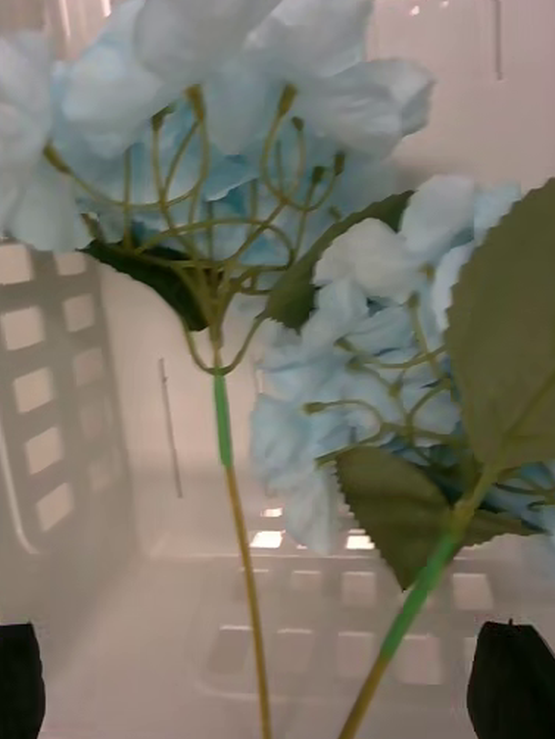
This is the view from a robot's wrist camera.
How far are the spot at pixel (x=339, y=714) and the spot at pixel (x=433, y=211) from each other?
1) 294 millimetres 2) 177 millimetres 3) 487 millimetres
Answer: 2
How much distance separates the camera from the spot at pixel (x=339, y=714)?
1) 208 millimetres 2) 144 millimetres
Answer: 1
Please report the distance between the lens and the spot at pixel (x=278, y=124).
1) 607 millimetres 2) 188 millimetres 3) 338 millimetres 4) 105 millimetres
Answer: 2
